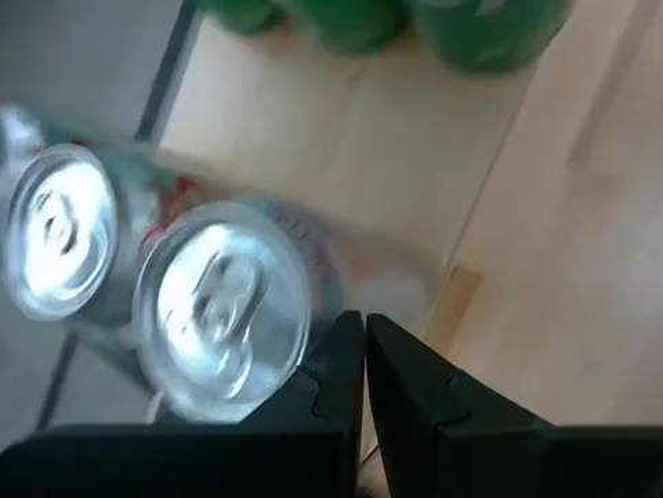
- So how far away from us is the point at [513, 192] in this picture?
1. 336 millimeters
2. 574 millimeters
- 1
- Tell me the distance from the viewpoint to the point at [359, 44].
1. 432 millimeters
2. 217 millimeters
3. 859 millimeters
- 2
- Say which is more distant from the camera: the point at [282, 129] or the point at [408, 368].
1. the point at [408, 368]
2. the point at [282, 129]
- 2
